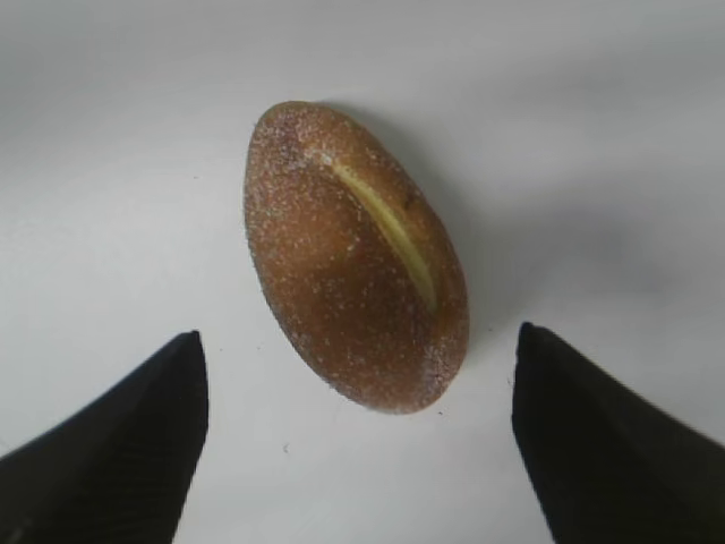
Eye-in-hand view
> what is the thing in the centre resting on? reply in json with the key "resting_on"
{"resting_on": "a plain whitish-grey surface"}
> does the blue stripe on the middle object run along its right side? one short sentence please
there's a stripe along its right side, but it's yellow, not blue.
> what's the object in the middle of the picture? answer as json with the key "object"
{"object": "brown oval bread loaf, probably a toy"}
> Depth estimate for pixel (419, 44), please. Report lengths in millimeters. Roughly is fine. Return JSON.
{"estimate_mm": 214}
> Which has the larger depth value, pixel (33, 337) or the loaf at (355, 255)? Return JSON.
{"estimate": "pixel (33, 337)"}
